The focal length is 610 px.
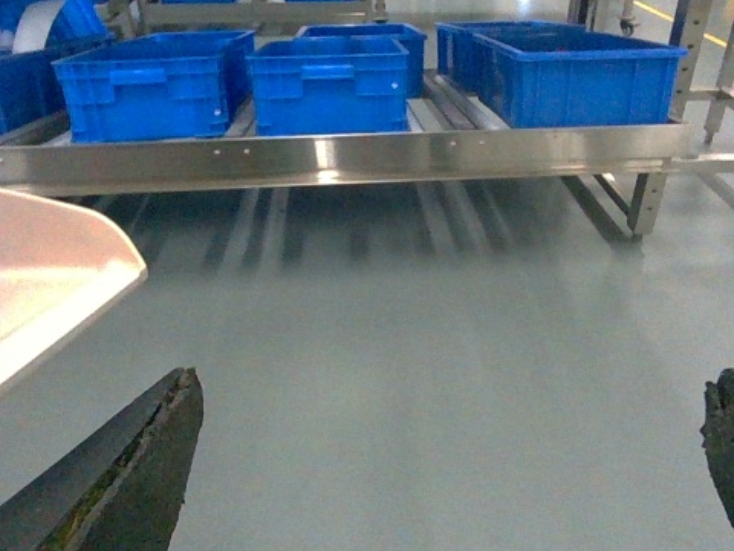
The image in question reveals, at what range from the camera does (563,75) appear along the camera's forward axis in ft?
3.939

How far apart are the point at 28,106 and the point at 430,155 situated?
0.914m

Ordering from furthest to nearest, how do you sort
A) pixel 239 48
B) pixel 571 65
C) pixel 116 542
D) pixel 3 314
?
1. pixel 239 48
2. pixel 571 65
3. pixel 3 314
4. pixel 116 542

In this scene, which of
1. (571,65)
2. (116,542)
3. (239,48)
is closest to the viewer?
(116,542)

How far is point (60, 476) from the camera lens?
0.077 meters

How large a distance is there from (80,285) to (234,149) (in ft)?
3.070

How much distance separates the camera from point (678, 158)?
1391 millimetres

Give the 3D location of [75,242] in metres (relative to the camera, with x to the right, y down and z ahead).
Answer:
(-0.146, -0.017, 0.313)

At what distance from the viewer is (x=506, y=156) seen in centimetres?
124.1

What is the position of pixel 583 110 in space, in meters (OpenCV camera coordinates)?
(0.450, -0.343, 1.240)

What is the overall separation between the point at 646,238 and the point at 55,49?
1.560m

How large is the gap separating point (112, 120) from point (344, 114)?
0.472 meters

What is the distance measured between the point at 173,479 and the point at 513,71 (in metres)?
1.273

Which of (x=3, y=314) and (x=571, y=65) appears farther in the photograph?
(x=571, y=65)

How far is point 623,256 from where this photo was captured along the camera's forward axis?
4.798ft

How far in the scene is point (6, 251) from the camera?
0.314 m

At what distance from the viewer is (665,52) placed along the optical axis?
116.7cm

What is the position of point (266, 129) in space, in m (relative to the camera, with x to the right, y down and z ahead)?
(-0.202, -0.298, 1.244)

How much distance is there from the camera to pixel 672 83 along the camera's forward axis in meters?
1.216

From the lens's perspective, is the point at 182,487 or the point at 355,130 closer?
the point at 182,487

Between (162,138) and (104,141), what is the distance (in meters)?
0.115

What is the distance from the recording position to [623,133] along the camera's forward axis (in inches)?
48.52

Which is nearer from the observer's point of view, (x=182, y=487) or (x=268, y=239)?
(x=182, y=487)
